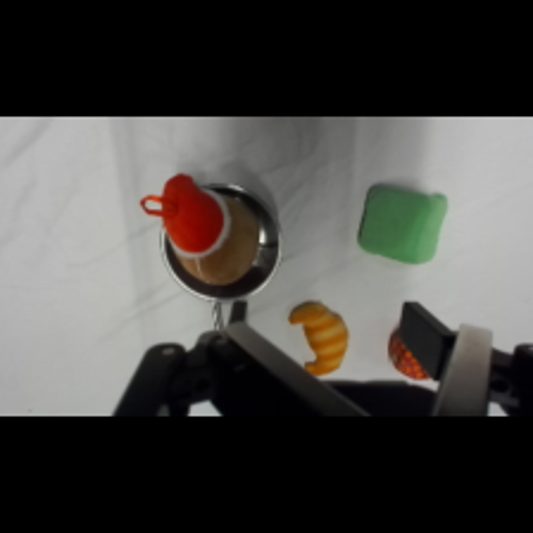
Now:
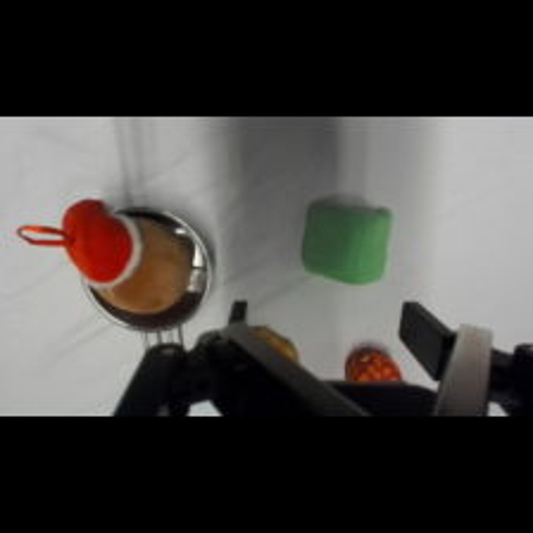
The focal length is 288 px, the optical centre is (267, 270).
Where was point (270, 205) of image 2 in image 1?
[332, 186]
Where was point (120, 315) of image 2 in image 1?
[193, 284]
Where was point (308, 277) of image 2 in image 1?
[362, 256]
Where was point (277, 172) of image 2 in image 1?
[342, 154]
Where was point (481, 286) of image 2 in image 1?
[523, 270]
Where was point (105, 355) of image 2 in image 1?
[168, 324]
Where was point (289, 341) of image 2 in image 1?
[339, 317]
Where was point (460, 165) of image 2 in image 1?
[516, 153]
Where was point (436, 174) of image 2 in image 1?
[493, 161]
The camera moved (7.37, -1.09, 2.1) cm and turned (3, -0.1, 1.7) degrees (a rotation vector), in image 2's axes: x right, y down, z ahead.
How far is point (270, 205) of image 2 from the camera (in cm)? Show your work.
Match in image 1: (332, 186)
Lens distortion: small
Corrected for the turn = (332, 186) rotated by (-3, 0.1, -1.7) degrees = (329, 200)
Shift in x = 329 - 270 = 59 px
Pixels from centre = 329 - 267 = 62 px
Depth = (focal length * move right - pixels from centre * move ahead) / shift = (288 * 7.37 - 62 * 2.1) / 59 = (2122.56 - 130.2) / 59 = 1992.36 / 59 = 33.8 cm
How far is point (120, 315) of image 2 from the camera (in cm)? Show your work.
Match in image 1: (193, 284)
Lens distortion: small
Corrected for the turn = (193, 284) rotated by (-3, 0.1, -1.7) degrees = (194, 301)
Shift in x = 194 - 120 = 74 px
Pixels from centre = 194 - 267 = -73 px
Depth = (focal length * move right - pixels from centre * move ahead) / shift = (288 * 7.37 - (-73) * 2.1) / 74 = (2122.56 - (-153.3)) / 74 = 2275.86 / 74 = 30.8 cm
